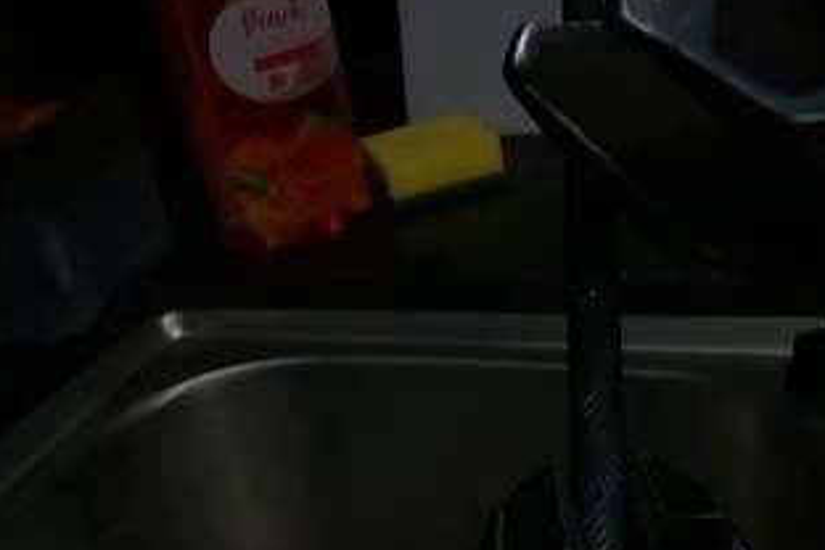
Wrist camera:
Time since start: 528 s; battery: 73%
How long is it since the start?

It has been 528 s since the start.

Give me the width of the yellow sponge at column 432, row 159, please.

From the image, the width of the yellow sponge at column 432, row 159 is estimated at 75mm.

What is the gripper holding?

Nothing that can be seen

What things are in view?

Sink, sponge, red-orange bottle, dark worktop, gripper

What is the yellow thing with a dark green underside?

It is a kitchen sponge.

